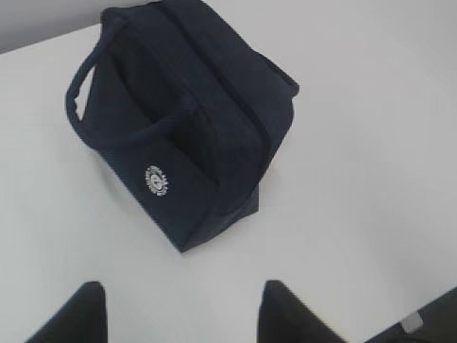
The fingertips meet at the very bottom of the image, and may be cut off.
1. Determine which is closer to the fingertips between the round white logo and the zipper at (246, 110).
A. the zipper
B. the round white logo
A
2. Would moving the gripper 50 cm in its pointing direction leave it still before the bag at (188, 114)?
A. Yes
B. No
B
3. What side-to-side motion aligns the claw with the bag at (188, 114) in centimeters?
0.6 cm to the right
